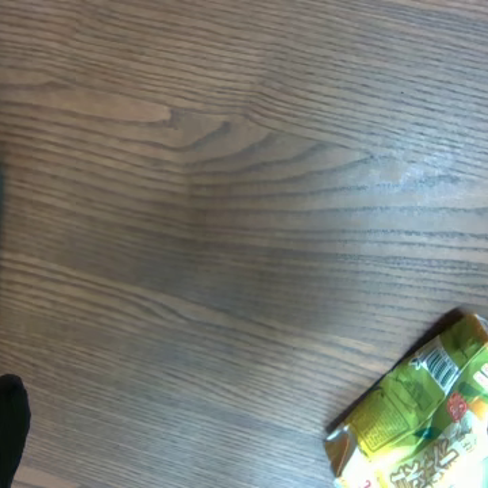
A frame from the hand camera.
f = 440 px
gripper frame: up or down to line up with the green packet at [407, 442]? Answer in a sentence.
Move the gripper down.

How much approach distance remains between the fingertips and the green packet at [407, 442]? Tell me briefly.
Around 110 millimetres forward.

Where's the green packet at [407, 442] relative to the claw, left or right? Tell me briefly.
Right, I think.

